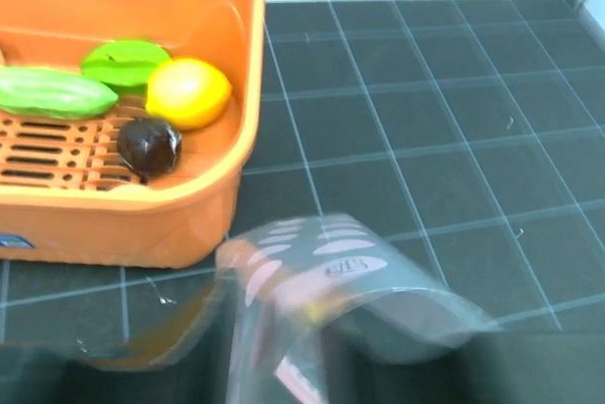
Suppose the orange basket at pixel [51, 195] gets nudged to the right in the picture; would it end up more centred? yes
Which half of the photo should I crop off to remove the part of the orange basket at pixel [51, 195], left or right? left
